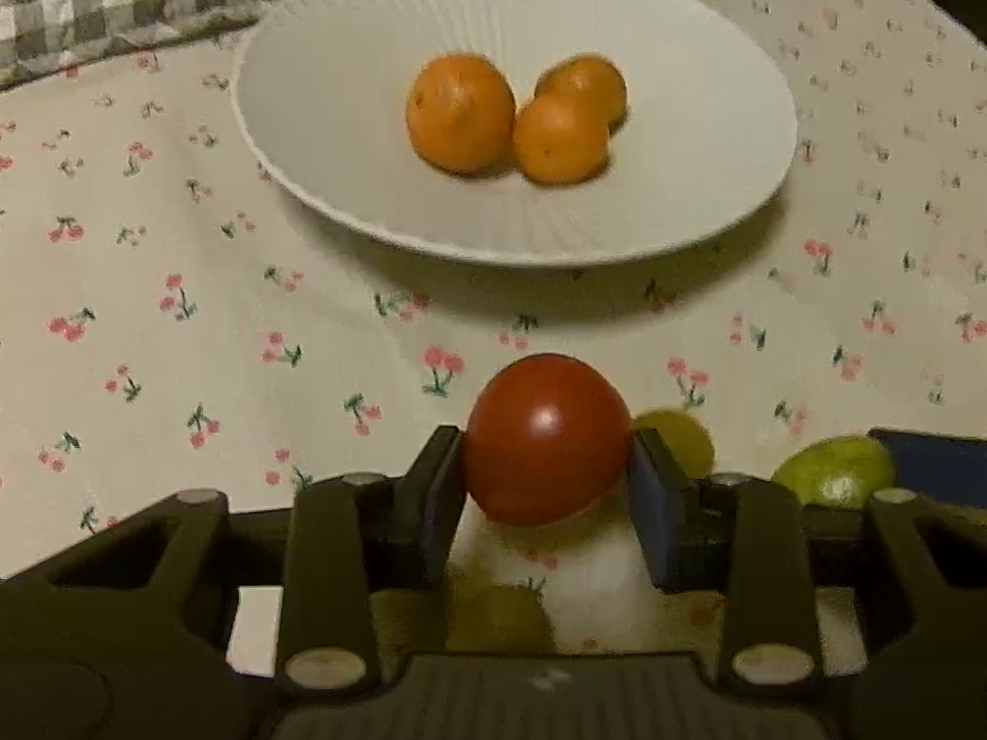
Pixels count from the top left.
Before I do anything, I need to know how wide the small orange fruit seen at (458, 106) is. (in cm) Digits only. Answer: 3.9
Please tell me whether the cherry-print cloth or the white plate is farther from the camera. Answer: white plate
